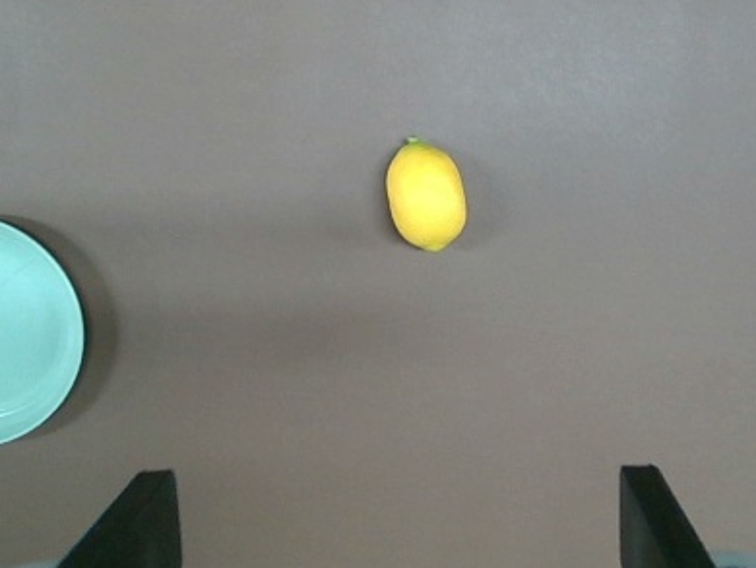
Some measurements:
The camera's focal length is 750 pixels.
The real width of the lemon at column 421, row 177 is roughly 58 mm.
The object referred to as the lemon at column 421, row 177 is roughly 90 mm long.
